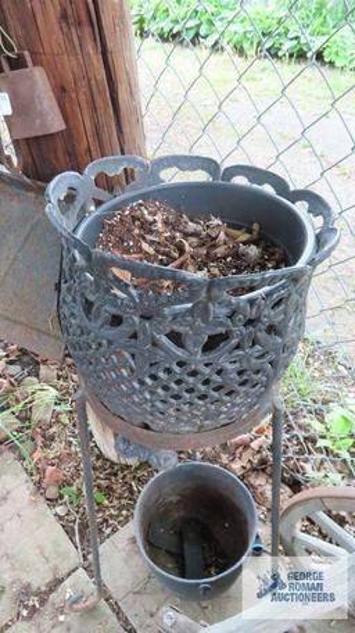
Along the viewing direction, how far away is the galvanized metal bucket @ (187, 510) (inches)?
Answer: 55.9 in
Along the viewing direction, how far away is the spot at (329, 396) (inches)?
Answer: 63.1 in
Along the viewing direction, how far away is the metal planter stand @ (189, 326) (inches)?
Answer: 38.5 in
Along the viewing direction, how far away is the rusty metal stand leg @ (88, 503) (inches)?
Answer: 50.4 in
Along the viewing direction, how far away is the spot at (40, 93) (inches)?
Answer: 50.6 in
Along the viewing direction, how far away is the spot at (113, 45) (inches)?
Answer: 49.8 in
